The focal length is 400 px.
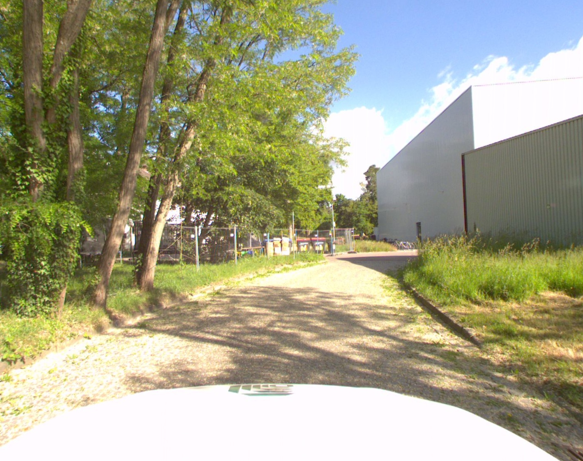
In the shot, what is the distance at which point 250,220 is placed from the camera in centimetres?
1816

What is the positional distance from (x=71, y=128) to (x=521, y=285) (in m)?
8.54

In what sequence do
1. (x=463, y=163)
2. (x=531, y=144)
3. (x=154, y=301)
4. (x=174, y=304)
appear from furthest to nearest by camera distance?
(x=463, y=163) > (x=531, y=144) > (x=174, y=304) > (x=154, y=301)

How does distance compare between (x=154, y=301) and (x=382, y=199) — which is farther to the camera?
(x=382, y=199)

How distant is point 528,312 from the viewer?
7.30 m

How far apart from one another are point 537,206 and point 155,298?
14.5 metres

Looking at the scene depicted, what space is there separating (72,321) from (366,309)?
18.4ft

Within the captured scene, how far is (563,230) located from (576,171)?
208cm

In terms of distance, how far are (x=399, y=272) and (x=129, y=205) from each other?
11370mm

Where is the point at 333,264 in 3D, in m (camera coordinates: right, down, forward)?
(2.16, 1.81, 21.76)

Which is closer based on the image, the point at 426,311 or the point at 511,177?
the point at 426,311

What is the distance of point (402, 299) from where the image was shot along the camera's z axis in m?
9.84

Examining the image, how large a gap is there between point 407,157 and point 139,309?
187 feet

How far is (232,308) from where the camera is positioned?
348 inches

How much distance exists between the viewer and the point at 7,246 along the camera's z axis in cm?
553

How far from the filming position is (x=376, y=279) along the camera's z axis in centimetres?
1443

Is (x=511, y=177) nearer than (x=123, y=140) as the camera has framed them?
No

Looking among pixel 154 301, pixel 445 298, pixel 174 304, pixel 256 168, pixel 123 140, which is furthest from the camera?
pixel 256 168

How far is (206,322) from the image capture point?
7.42 meters

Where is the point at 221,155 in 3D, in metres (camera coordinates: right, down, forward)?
(-1.76, -1.80, 9.59)

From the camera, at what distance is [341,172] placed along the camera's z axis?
68.9 feet

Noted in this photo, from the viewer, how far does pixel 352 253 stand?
108 feet

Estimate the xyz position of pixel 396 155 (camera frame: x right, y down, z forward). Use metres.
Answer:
(16.79, -12.10, 67.56)
